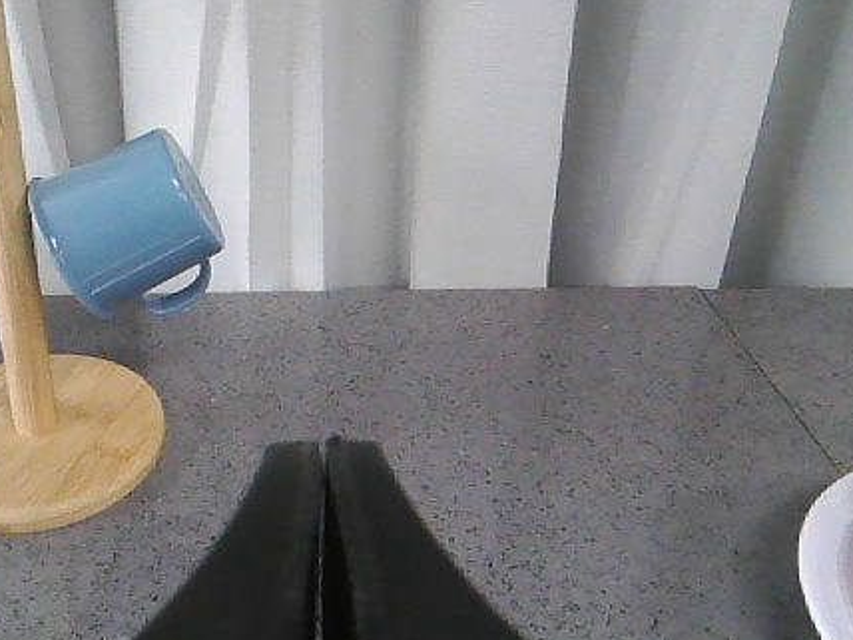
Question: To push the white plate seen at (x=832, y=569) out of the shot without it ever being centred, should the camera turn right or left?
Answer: left

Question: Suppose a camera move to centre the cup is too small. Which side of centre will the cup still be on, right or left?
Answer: left

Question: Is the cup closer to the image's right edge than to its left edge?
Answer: no

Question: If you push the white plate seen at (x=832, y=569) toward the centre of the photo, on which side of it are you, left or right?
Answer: right

